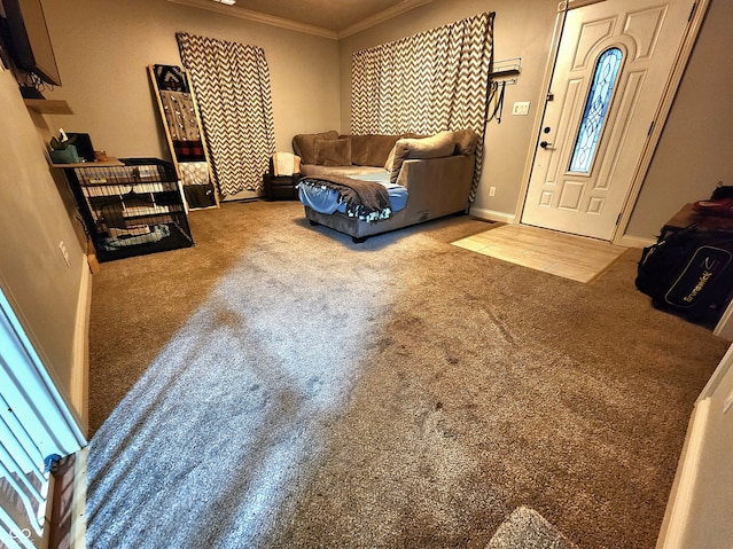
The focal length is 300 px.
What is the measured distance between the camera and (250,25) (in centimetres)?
398

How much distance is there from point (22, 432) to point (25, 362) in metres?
0.21

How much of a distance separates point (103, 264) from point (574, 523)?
3.19 m

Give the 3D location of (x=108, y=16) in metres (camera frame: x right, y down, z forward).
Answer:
(-2.76, -2.76, 3.17)

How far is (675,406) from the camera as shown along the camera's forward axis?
115 centimetres

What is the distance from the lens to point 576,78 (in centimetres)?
276

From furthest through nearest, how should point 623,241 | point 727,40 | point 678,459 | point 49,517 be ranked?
point 623,241 → point 727,40 → point 678,459 → point 49,517

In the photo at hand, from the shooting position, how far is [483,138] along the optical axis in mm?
3442

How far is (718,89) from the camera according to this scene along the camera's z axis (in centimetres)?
215

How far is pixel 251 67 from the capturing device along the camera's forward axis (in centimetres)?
408

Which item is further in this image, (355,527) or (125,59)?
(125,59)

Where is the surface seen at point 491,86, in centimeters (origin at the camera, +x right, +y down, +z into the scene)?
(136, -204, 323)

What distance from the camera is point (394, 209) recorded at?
2889mm

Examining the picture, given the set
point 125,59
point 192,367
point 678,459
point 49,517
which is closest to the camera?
point 49,517

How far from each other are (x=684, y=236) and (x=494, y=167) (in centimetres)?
204

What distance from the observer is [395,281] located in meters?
2.14

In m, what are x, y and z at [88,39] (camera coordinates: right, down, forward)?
(-2.94, -2.48, 3.13)

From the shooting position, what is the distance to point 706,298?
1.67m

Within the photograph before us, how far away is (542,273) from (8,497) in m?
2.76

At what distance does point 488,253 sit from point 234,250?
7.48 feet

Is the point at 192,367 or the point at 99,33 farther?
the point at 99,33

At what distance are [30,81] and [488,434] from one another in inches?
149

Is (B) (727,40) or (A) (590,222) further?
(A) (590,222)
